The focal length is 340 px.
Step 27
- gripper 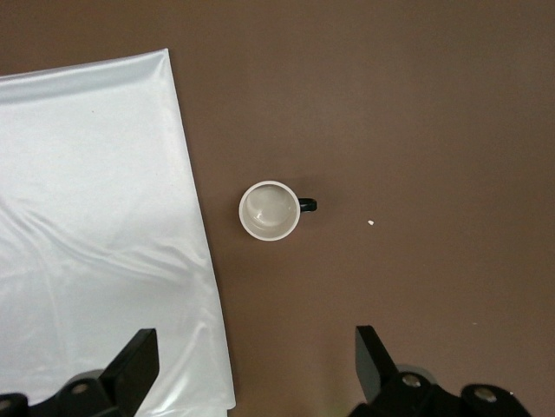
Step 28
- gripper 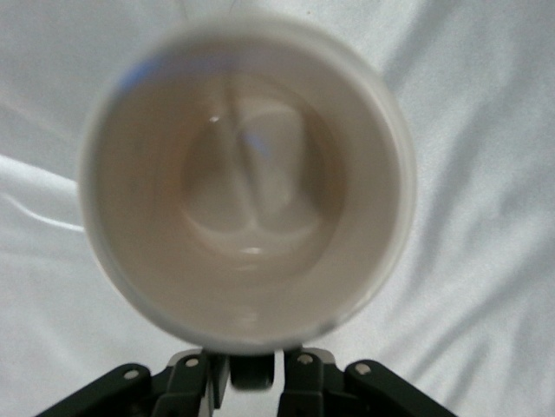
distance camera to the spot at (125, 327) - 18.6 centimeters
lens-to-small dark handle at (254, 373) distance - 12.2 centimeters
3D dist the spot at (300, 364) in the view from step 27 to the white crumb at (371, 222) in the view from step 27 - 31.1 centimeters
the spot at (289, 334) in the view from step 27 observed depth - 64.7 centimeters
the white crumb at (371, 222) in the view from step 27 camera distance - 61.7 centimeters
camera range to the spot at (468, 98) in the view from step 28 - 18.0 centimeters
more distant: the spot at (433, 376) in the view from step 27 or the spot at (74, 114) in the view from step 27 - the spot at (433, 376) in the view from step 27
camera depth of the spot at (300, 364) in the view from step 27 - 65.8 centimeters
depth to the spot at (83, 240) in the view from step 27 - 60.6 centimeters
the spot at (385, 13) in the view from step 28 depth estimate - 17.3 centimeters
